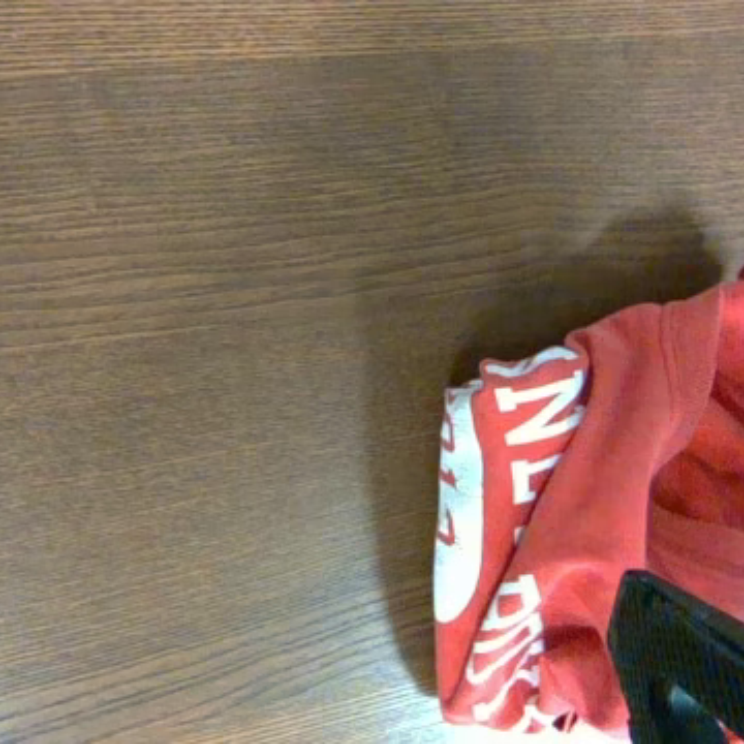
From fingertips to the T-shirt @ (641, 455), what's the distance?
1. 48.4 cm
2. 100.7 cm
3. 11.2 cm
4. 23.3 cm
4
